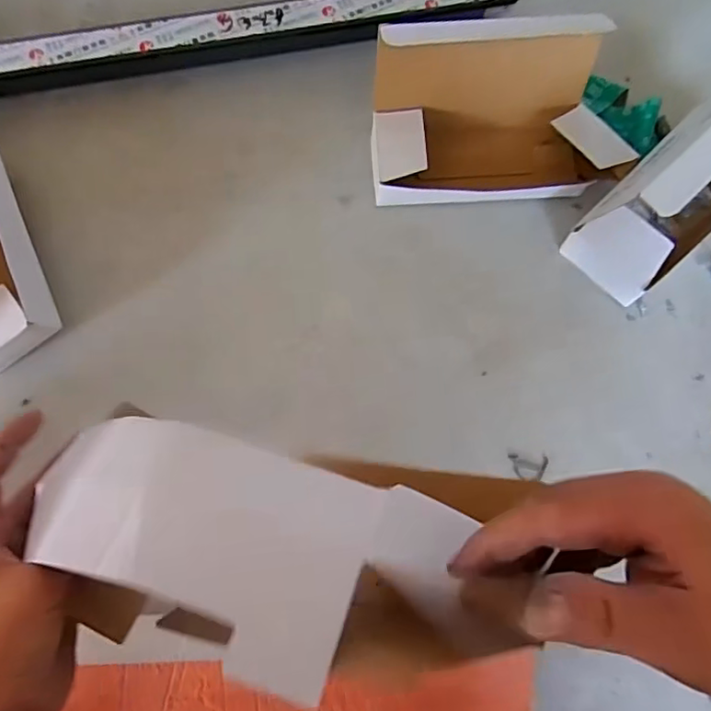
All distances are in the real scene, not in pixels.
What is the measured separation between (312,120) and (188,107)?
0.462 ft

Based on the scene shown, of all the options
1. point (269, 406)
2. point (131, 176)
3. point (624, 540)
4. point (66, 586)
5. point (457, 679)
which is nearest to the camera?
point (624, 540)

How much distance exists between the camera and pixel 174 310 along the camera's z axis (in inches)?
22.24

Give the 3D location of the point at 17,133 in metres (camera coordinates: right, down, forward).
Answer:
(-0.358, -0.235, 0.591)

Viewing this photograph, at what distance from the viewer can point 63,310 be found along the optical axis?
1.804 ft

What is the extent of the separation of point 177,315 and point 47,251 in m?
0.14

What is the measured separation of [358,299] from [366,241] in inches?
2.62

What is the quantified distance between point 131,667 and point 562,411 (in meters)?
0.45

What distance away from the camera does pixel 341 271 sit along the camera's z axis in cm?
58.3

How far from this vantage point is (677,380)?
0.58 meters

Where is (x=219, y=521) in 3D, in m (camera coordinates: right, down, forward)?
(-0.064, 0.078, 0.262)

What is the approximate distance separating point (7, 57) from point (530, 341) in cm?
61.1

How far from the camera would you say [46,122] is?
602 mm

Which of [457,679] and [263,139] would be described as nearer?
[457,679]

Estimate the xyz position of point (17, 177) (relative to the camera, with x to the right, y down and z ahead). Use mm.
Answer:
(-346, -182, 570)

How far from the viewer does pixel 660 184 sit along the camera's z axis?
49.2cm

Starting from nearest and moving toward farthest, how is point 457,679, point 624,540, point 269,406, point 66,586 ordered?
1. point 624,540
2. point 66,586
3. point 457,679
4. point 269,406

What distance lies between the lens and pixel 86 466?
29.2 centimetres

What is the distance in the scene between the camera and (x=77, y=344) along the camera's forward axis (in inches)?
21.61

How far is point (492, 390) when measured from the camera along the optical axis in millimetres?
556

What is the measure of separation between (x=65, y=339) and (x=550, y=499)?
49.5cm

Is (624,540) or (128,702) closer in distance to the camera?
(624,540)

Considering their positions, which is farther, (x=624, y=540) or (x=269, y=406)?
(x=269, y=406)
